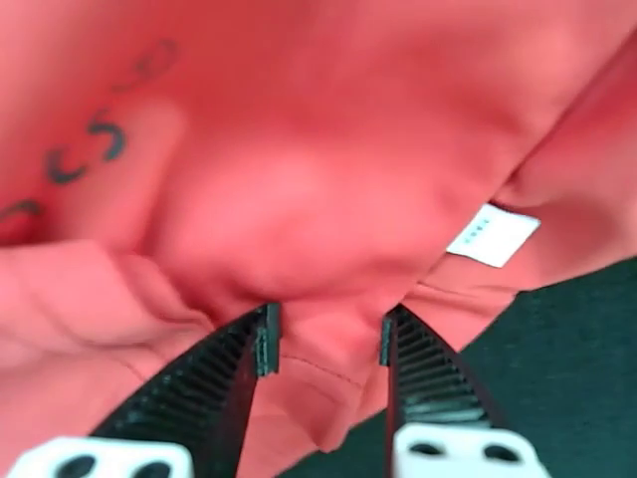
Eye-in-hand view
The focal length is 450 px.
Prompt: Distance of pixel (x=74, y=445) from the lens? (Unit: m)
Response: Approx. 0.072 m

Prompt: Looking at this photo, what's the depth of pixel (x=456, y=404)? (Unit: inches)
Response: Approx. 3.3 in

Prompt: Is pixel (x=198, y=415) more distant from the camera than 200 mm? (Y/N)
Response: N

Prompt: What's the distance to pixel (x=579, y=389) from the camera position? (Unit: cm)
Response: Approx. 15.2 cm

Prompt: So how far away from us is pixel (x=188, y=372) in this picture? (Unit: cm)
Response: Approx. 9.4 cm

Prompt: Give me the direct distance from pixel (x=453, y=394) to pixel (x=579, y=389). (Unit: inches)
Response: Approx. 3.7 in

